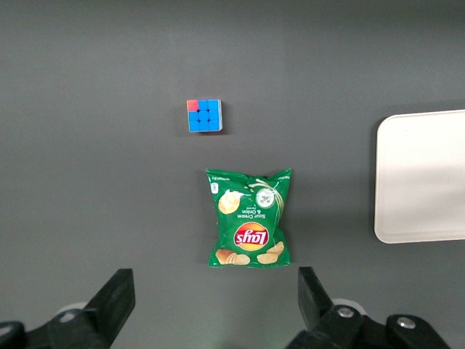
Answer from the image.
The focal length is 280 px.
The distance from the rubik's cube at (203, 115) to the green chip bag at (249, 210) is 19.3 cm.
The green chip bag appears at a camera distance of 53.2 cm.
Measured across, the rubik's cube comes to 5.9 cm.
